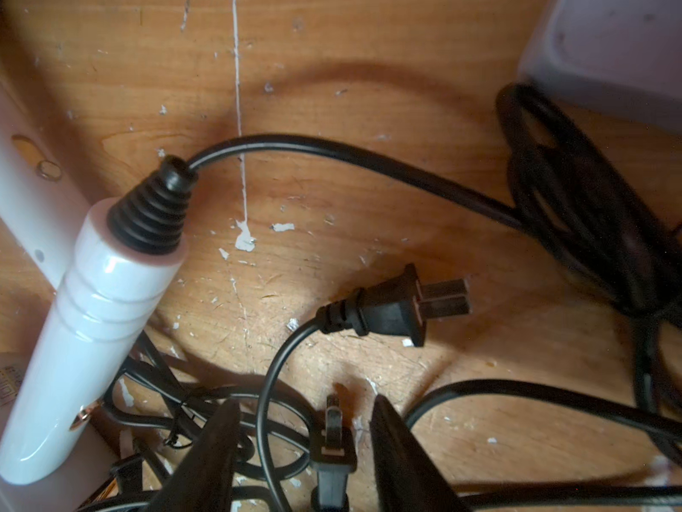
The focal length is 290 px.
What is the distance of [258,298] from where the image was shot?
13.5 cm

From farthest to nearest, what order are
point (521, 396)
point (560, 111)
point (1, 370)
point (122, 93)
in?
1. point (1, 370)
2. point (122, 93)
3. point (521, 396)
4. point (560, 111)

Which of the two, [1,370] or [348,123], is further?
[1,370]

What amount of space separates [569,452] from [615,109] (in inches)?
4.28

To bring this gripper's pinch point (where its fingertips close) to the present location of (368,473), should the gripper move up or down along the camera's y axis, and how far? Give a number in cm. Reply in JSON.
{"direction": "down", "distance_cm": 4.8}

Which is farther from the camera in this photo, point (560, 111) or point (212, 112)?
point (212, 112)

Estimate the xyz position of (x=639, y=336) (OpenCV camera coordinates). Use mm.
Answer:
(90, 23, 101)

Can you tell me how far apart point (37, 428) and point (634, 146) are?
253mm

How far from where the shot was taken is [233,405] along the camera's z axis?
0.282ft

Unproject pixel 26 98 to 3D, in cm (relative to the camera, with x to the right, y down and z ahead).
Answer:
(-18.3, -8.5, 14.3)

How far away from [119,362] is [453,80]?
169mm

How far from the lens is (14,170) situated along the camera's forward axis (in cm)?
11.2

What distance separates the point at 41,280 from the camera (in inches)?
6.81

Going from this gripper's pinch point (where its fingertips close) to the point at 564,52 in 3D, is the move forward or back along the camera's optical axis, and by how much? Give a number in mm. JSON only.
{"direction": "back", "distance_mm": 25}

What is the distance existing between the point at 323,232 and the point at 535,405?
0.10 m

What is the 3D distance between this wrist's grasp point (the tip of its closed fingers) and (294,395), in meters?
0.05

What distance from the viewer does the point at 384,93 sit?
0.10m

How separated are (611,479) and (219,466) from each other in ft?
0.45

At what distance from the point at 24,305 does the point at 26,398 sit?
0.12 metres

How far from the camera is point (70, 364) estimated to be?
4.13 inches

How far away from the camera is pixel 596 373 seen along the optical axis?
10.9 centimetres

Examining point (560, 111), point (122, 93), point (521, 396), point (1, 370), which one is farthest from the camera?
point (1, 370)

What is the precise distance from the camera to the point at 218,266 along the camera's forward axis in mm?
136

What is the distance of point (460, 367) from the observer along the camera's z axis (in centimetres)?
12.0

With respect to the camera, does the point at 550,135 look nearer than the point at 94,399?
Yes

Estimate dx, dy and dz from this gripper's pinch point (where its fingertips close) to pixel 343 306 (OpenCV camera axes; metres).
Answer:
(0.012, -0.031, 0.015)

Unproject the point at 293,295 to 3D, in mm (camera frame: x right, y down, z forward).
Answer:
(-23, 17, 130)
